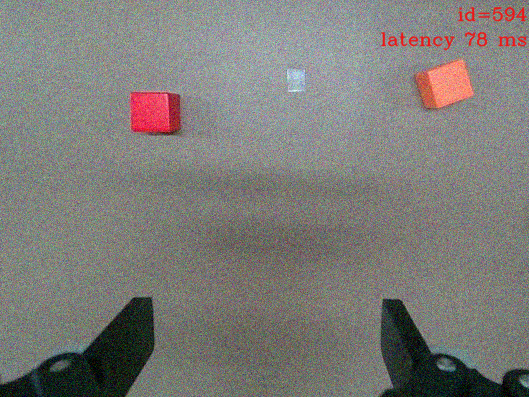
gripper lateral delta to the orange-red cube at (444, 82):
20.0 cm right.
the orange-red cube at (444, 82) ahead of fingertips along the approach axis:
33.5 cm.
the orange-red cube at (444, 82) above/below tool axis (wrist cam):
13.3 cm up.
